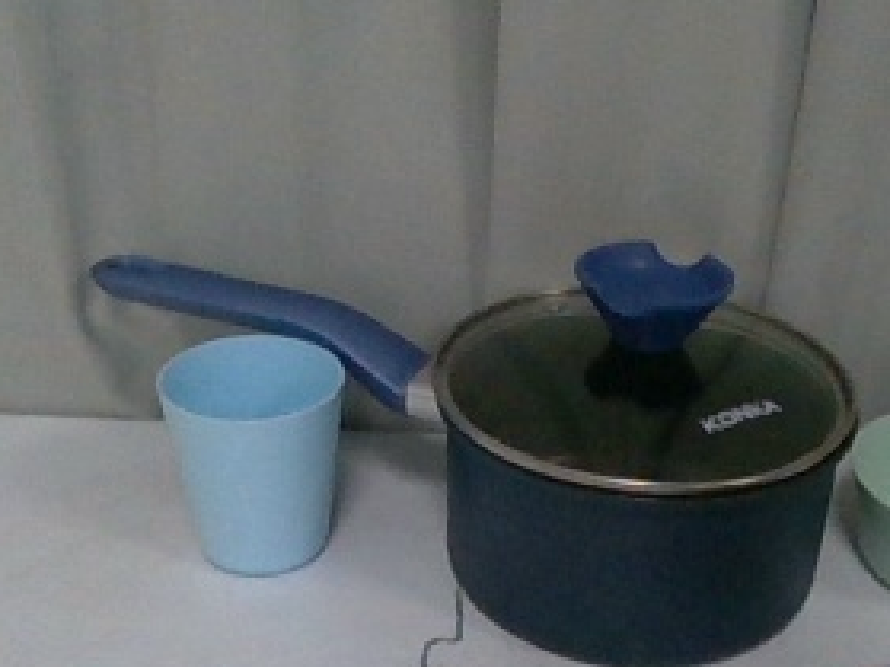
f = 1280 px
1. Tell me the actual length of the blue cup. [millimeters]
102 mm
